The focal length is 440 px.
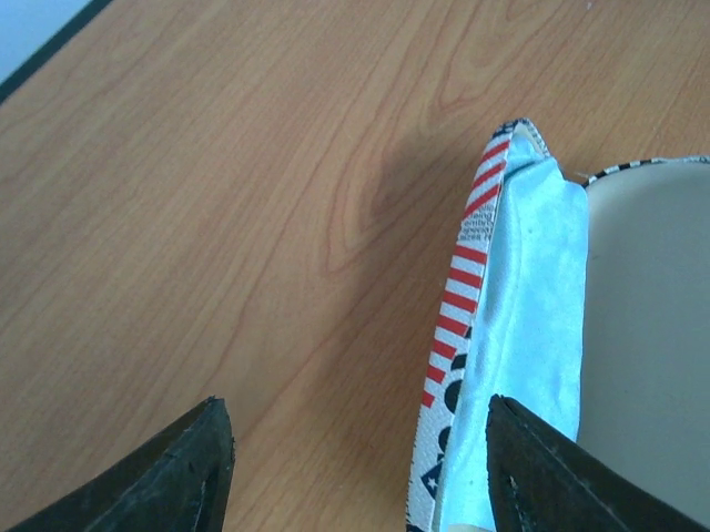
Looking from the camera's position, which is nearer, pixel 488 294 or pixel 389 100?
pixel 488 294

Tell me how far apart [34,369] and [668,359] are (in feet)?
0.810

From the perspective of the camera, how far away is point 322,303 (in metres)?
0.187

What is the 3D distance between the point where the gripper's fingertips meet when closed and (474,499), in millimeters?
66

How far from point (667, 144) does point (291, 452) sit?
8.66 inches

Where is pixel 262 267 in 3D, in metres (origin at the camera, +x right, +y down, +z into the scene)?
(-0.040, 0.000, 0.193)

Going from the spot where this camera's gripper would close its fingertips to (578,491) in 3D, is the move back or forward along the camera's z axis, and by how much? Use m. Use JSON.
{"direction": "back", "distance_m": 0.036}

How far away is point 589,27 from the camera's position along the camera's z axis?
8.89 inches

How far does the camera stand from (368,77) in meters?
0.222

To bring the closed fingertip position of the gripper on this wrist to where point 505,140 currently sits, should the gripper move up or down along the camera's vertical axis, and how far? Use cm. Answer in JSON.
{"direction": "up", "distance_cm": 7.9}

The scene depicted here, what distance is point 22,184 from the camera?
0.695 ft

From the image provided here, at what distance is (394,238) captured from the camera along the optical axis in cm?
19.5

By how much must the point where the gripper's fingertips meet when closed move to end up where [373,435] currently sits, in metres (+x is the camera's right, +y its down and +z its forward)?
(0.007, 0.031, 0.075)

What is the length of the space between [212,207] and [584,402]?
17.6 centimetres

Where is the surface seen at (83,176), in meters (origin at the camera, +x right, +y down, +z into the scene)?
(-0.132, -0.045, 0.212)

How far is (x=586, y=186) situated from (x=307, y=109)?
134mm

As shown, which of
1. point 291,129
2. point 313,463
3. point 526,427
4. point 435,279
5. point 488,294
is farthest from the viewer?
point 291,129

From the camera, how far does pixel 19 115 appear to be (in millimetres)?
224

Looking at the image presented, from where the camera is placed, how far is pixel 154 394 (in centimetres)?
17.9

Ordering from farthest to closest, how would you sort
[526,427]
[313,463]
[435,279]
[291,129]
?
[291,129] → [435,279] → [313,463] → [526,427]

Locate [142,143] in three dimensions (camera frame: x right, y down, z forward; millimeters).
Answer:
(-105, -62, 216)

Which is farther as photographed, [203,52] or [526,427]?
[203,52]

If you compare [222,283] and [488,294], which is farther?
[222,283]

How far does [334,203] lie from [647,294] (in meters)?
0.131

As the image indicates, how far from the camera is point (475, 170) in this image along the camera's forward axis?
204mm

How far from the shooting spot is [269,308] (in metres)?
0.188

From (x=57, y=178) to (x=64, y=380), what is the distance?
3.91 inches
